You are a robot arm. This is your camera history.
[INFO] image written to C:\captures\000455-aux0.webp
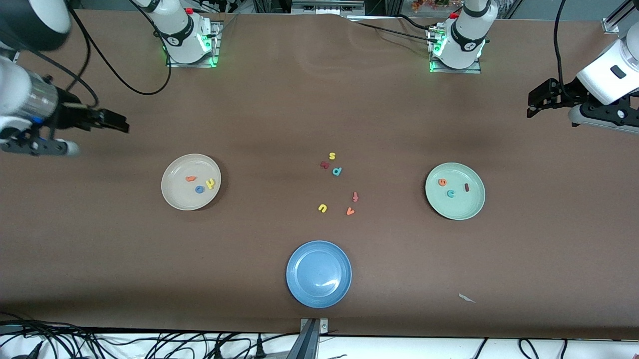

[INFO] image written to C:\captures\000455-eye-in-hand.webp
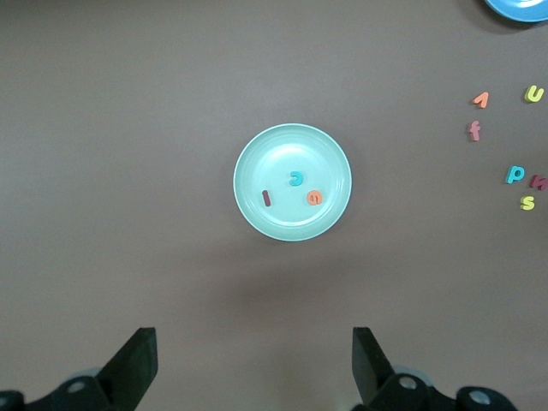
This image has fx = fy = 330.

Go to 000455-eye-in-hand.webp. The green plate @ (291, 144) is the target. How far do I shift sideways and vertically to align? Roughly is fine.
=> 35mm to the right and 137mm up
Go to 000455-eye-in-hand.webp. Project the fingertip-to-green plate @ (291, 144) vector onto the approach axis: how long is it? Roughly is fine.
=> 415mm
